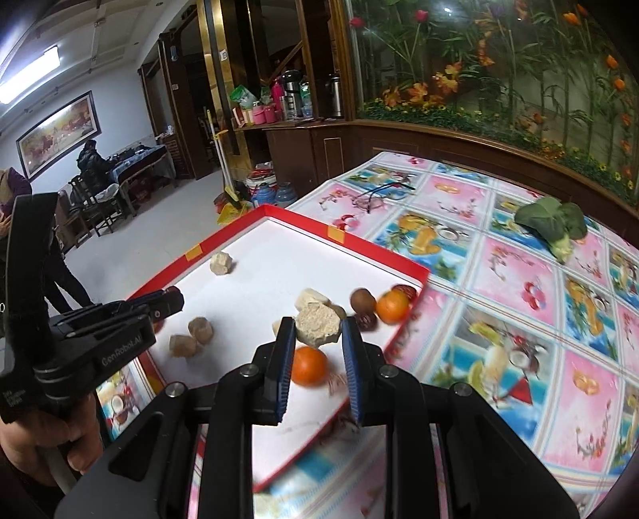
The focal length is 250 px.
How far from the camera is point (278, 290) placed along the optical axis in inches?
10.29

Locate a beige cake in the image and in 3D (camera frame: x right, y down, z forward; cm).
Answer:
(318, 327), at (0.1, 3.2, 12.0)

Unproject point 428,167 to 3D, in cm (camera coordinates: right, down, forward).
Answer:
(24.4, -20.8, 46.8)

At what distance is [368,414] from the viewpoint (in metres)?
0.062

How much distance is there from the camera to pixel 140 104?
2.995m

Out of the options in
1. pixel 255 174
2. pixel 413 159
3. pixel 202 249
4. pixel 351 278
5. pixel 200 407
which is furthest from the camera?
pixel 255 174

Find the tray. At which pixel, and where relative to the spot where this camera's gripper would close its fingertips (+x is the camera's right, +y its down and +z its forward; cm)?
(359, 243), offset (4.8, -5.9, 15.0)

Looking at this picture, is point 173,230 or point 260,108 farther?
point 173,230

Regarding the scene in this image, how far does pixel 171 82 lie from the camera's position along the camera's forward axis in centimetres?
223.7

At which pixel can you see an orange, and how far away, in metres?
(308,365), 0.167 metres

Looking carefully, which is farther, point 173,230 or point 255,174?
point 173,230

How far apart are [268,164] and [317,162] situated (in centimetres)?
66.1

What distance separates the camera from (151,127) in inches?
132.91

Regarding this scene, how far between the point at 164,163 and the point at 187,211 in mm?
1574

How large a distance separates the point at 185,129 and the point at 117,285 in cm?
241.4

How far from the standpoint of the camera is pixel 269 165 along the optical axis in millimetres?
1881

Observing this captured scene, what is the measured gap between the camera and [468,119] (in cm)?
87.0

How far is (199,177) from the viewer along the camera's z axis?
10.701ft

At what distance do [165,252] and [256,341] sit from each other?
2.030 meters

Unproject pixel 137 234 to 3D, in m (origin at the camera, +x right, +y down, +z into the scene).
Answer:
(-2.010, -0.320, 2.218)
